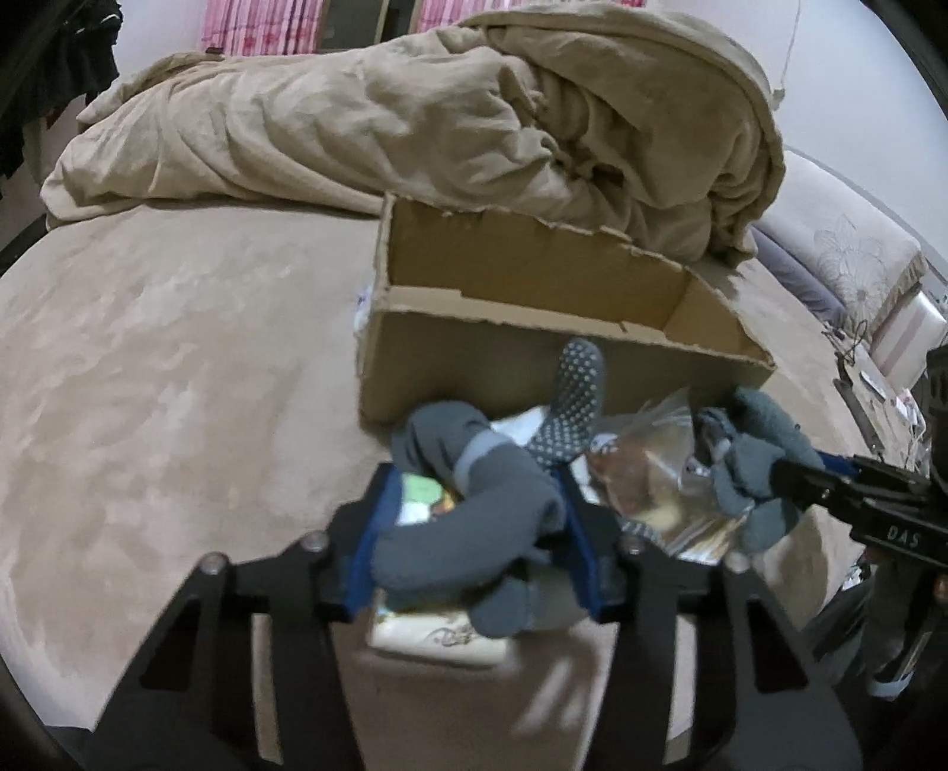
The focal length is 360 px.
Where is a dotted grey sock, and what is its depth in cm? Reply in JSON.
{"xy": [575, 385], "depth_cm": 12.2}
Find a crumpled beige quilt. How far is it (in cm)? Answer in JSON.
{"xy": [474, 118], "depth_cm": 28.7}
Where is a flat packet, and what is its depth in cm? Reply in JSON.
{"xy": [438, 637], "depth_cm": 9.3}
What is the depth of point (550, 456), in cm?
11.7
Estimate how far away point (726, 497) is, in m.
0.129
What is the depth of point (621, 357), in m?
0.145
